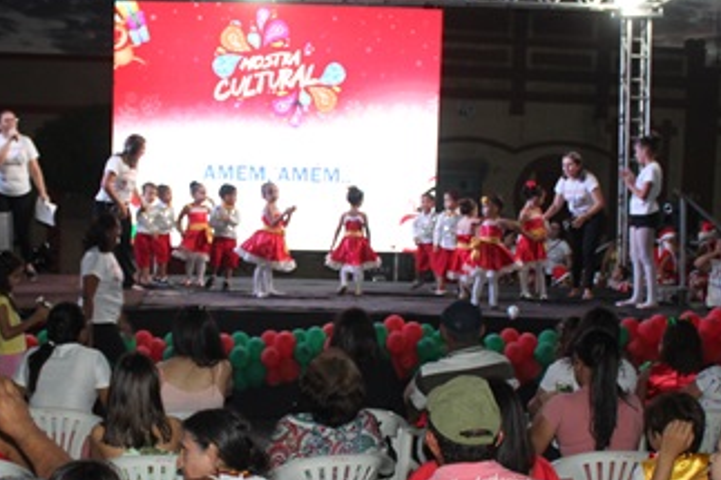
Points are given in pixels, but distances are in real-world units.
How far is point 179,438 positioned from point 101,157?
21639mm

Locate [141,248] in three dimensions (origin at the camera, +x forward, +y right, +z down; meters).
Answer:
(13.43, -2.39, 0.10)

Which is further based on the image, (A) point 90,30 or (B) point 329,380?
(A) point 90,30

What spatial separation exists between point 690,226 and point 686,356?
1745 centimetres

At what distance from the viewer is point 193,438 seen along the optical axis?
3.37 meters

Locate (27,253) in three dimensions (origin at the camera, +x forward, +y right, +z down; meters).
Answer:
(11.88, -3.24, 0.13)

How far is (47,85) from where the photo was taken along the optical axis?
25827mm

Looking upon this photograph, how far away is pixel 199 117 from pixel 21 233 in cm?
420

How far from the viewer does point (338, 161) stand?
1576 centimetres

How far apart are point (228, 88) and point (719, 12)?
14.3m

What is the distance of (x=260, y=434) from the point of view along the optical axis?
8.49 metres

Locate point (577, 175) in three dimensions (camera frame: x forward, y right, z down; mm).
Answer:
(12120, 2063, -616)

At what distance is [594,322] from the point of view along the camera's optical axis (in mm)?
5435

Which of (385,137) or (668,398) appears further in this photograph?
(385,137)

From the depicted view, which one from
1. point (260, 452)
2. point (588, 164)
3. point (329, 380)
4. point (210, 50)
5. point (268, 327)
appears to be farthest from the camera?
point (588, 164)

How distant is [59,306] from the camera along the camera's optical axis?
5.48 metres

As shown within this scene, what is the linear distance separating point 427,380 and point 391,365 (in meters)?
3.47

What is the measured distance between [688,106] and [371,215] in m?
12.6

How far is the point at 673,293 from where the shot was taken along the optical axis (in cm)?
1322

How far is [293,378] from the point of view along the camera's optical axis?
8.74 meters

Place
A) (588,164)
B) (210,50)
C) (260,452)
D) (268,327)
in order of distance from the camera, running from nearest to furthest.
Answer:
(260,452), (268,327), (210,50), (588,164)

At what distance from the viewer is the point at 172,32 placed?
51.1 ft

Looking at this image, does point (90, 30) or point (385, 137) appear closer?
point (385, 137)
